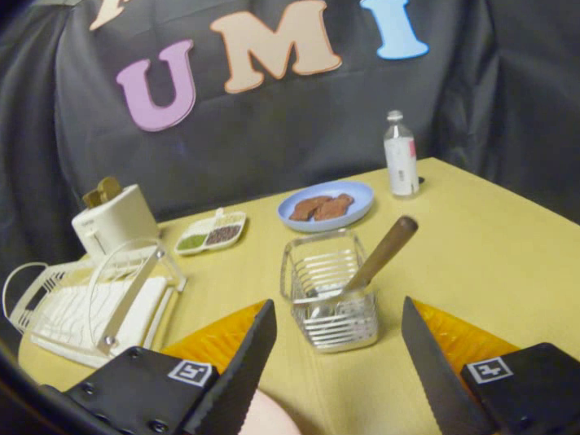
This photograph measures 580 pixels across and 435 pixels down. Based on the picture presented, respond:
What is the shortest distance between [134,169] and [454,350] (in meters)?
1.019

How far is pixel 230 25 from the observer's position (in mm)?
618

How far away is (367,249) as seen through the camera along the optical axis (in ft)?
1.279

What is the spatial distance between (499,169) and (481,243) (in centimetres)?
68.5

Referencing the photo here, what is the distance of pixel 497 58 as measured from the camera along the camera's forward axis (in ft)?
1.813

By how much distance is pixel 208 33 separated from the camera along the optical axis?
2.064ft

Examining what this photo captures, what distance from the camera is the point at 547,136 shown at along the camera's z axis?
510 millimetres

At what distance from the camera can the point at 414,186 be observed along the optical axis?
495mm

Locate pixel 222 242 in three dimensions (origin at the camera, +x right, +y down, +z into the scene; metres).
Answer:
(-0.135, 0.057, 0.520)

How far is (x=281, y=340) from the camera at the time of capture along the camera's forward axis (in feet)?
0.898

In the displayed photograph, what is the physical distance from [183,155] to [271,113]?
0.329 m

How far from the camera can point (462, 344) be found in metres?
0.082

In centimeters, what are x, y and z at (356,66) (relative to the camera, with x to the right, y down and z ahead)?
(17.8, -52.7, 67.0)

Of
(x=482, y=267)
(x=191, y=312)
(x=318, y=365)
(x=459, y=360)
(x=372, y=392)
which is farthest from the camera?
(x=191, y=312)

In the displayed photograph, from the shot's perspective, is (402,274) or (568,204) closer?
(402,274)

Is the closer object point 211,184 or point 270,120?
point 270,120

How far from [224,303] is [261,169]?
567mm

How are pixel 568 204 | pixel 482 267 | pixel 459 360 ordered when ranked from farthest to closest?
1. pixel 568 204
2. pixel 482 267
3. pixel 459 360

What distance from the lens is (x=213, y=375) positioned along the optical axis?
0.244ft

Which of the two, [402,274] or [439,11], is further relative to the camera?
[439,11]

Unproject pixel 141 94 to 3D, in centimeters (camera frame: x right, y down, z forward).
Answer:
(-54.0, -45.8, 71.5)

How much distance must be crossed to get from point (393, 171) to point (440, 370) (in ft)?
1.575

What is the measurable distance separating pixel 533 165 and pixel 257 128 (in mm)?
941
